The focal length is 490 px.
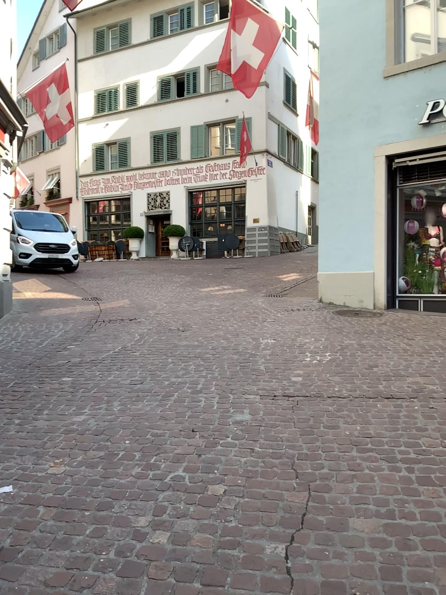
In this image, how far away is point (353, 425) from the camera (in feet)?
10.5

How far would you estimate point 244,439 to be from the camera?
3.09 metres

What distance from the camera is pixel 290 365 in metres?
4.65

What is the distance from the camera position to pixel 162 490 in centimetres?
253

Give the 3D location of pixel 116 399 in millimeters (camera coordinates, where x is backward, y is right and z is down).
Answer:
(-3922, -854, 824)

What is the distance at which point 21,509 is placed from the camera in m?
2.44

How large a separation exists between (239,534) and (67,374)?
2.99 meters

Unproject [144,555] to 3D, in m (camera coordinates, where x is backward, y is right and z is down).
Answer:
(-2.05, -0.33, 1.07)

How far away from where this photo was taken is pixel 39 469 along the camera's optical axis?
2811 millimetres

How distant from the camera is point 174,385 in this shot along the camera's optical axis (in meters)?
4.22

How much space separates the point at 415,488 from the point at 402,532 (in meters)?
0.37

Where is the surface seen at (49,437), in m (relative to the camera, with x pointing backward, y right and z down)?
(-3.25, -1.15, 0.93)

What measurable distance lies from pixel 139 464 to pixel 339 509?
1.14 m

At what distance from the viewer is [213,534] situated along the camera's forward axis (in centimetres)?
216

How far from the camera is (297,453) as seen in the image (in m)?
2.87

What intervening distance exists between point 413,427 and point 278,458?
93 cm
